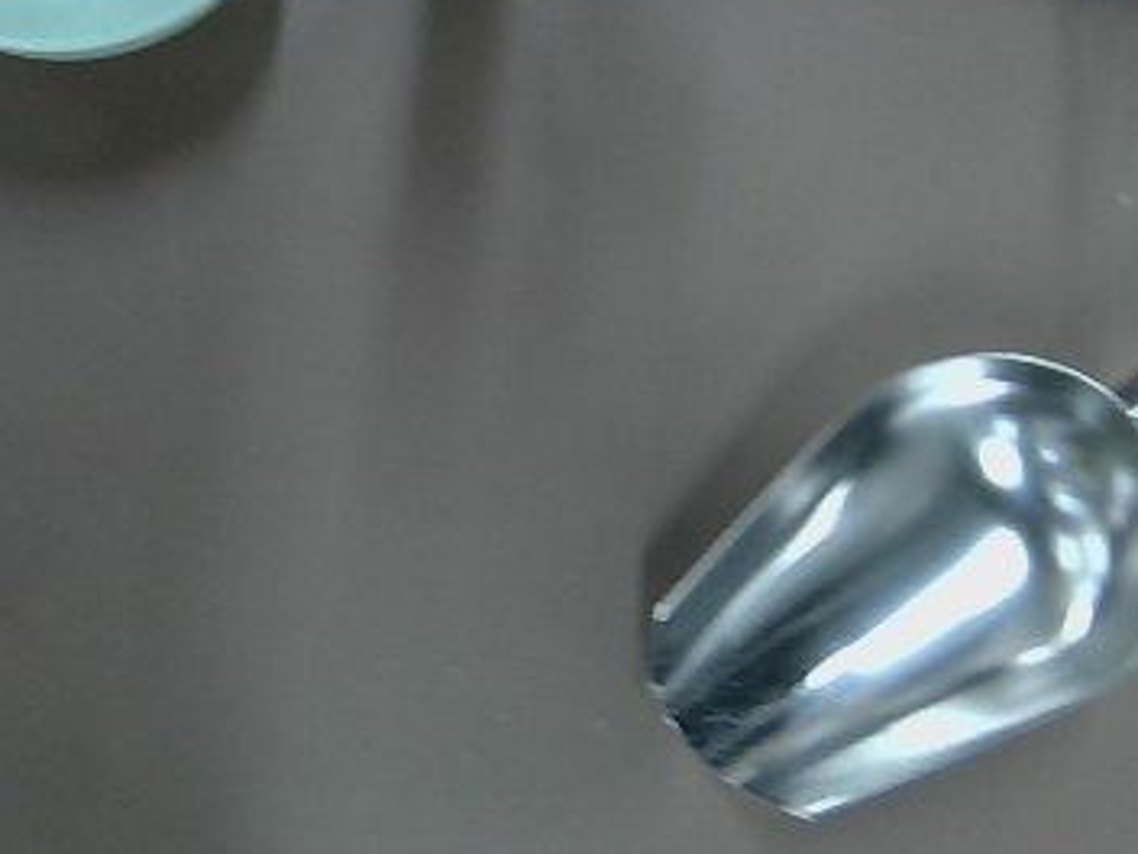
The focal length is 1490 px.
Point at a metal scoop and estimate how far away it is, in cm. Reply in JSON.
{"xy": [961, 561], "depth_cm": 40.6}
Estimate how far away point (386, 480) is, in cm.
43.2
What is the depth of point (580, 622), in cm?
42.8
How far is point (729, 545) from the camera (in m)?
0.407
